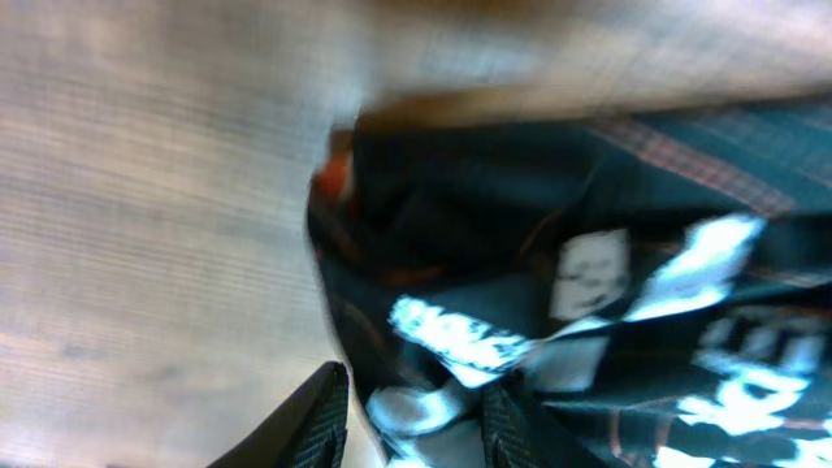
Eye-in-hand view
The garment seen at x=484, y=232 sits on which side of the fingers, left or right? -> Right.
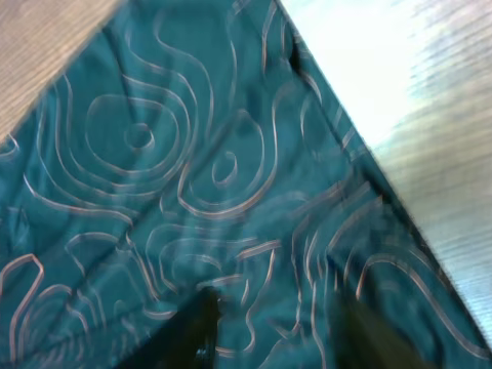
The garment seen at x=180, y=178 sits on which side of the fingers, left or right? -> Left.
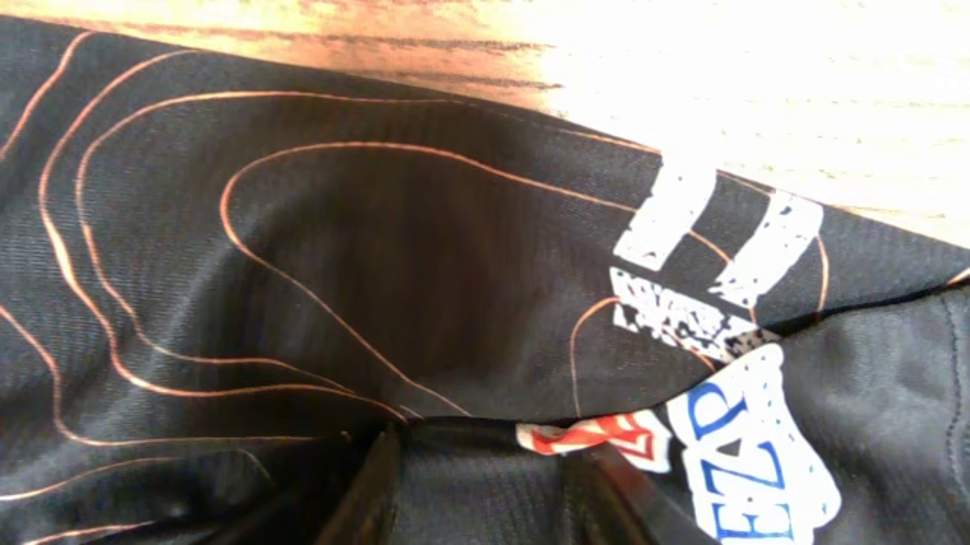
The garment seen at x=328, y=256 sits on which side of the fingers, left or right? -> Left.
